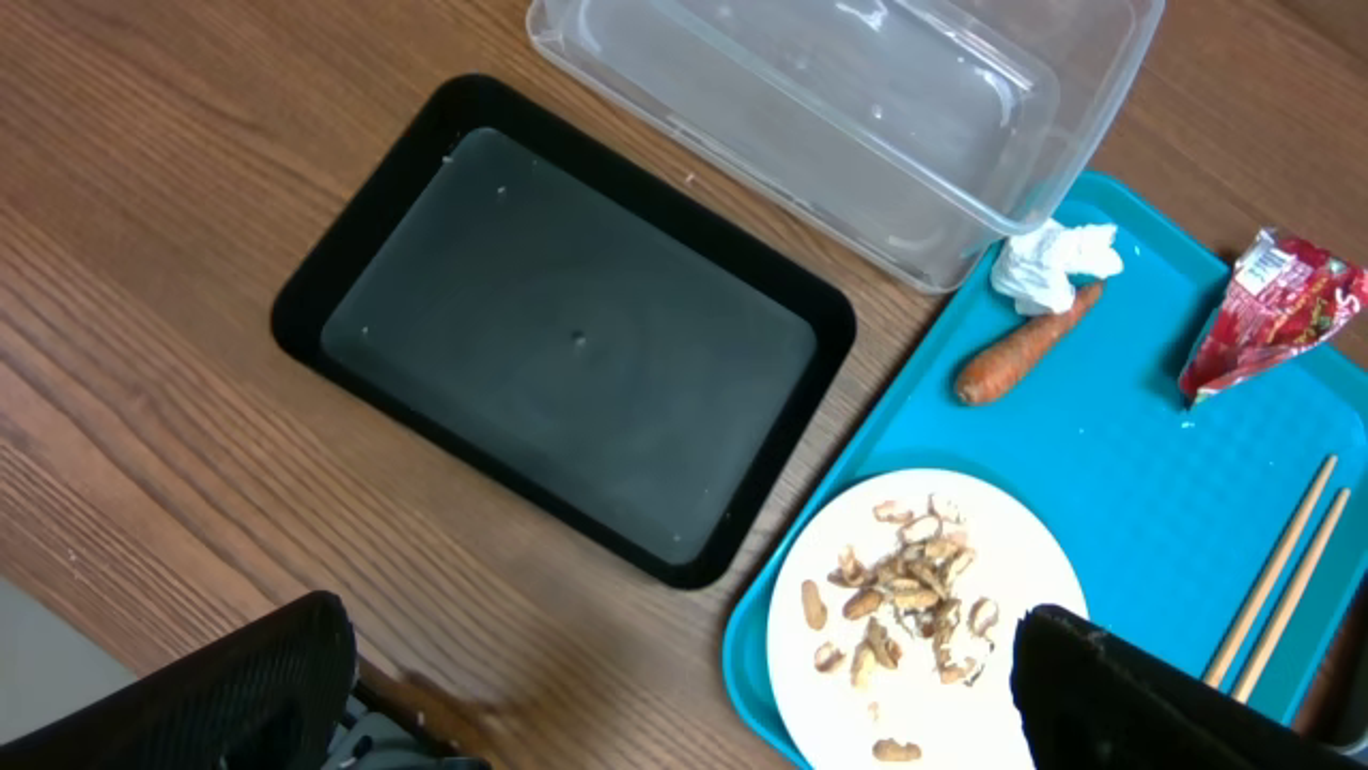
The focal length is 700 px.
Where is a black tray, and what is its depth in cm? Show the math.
Pixel: (524, 298)
Opposite edges: (357, 196), (785, 455)
Apparent size = √((785 - 357)² + (455 - 196)²) = 500 px
Actual size ≈ 27.5 cm
Depth = focal length × actual size / apparent size = 700 × 27.5 / 500 = 38.5 cm
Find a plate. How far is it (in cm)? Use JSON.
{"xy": [962, 719], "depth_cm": 38.3}
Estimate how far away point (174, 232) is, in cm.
38.2
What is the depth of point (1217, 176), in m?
0.479
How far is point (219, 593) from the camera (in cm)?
35.4
